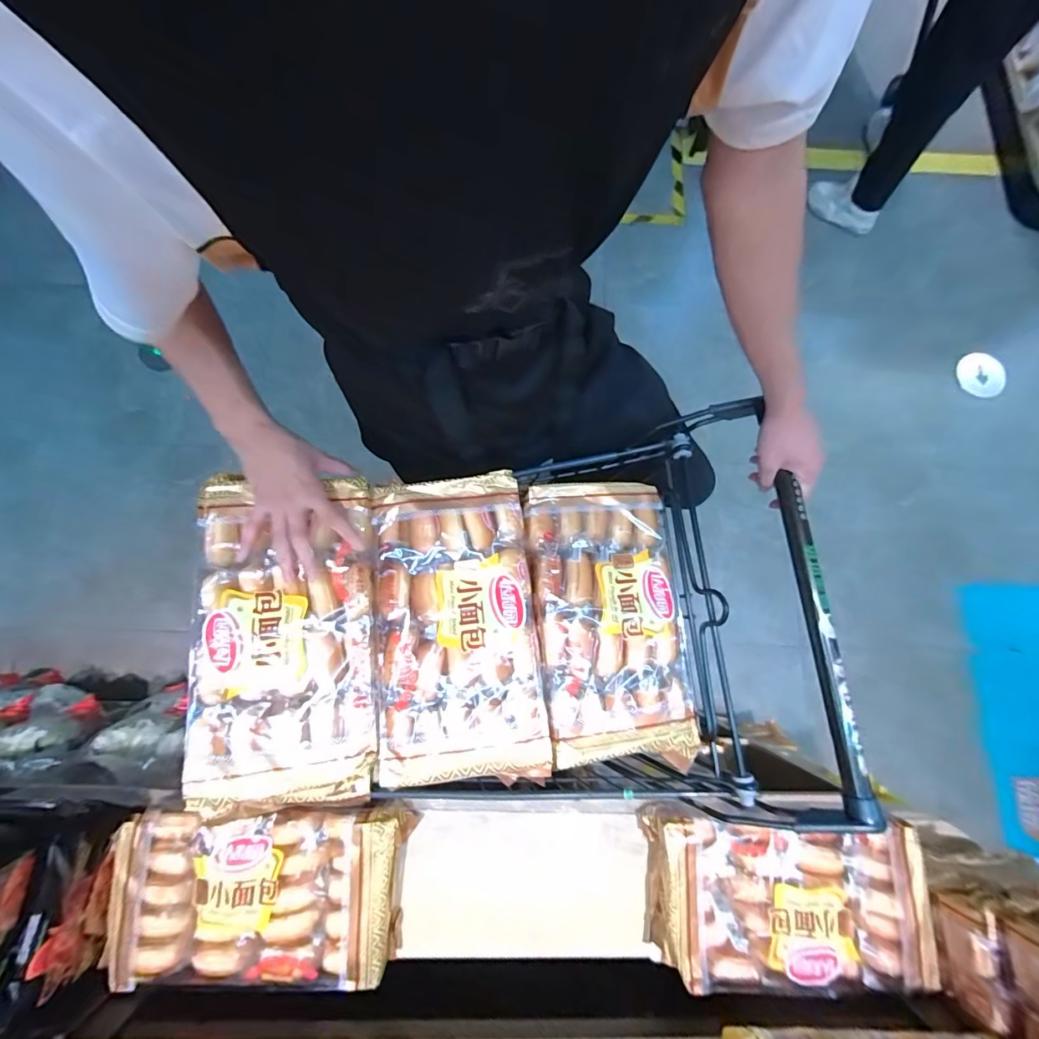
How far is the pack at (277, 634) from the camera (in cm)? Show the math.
Endpoints: (240, 477), (240, 813)
Actual size: about 38.0 cm
Apparent size = 813 - 477 = 336 px
Focal length: about 440 px
Distance = focal length * actual size / apparent size = 440 * 38.0 / 336 = 49.8 cm
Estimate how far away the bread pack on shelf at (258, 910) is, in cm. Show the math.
Endpoints: (108, 901), (399, 897)
Actual size: about 36.9 cm
Apparent size = sqrt((399 - 108)^2 + (901 - 897)^2) = 291 px
Distance = focal length * actual size / apparent size = 440 * 36.9 / 291 = 55.8 cm
